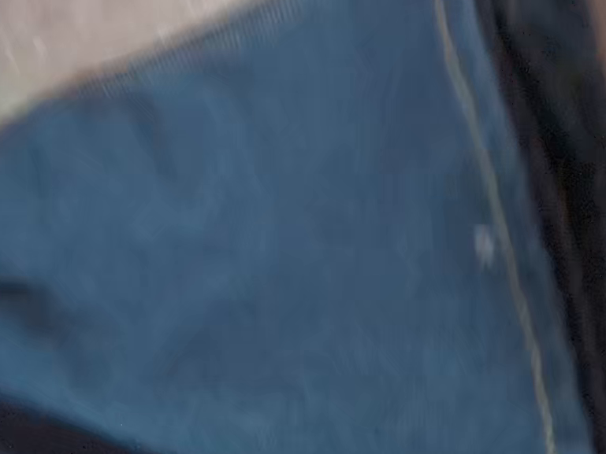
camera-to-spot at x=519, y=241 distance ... 6.6 in
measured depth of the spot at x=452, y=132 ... 7.2 in
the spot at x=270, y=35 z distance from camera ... 9.5 in
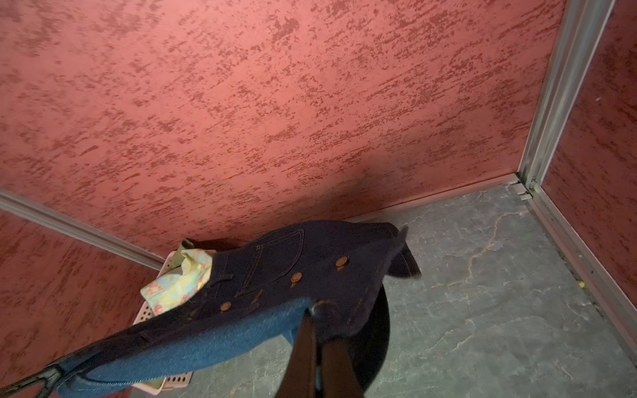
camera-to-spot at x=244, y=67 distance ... 13.7 in
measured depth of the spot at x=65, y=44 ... 12.6 in
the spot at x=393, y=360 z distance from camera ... 16.9 in
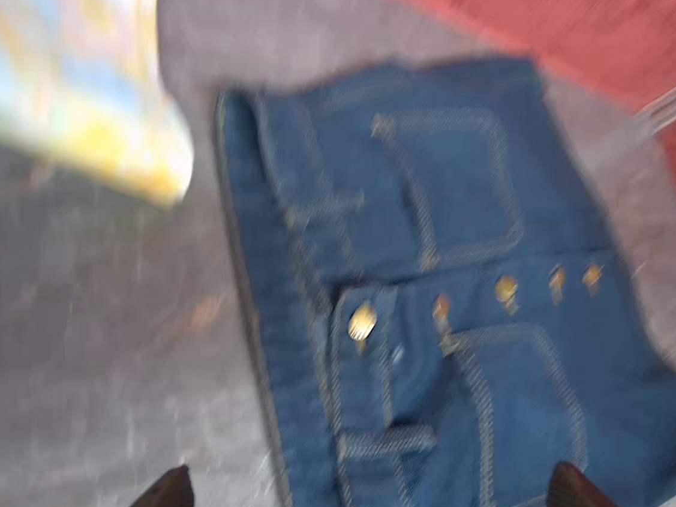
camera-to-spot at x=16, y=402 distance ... 7.9 in
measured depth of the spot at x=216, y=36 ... 12.8 in
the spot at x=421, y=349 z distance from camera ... 11.5 in
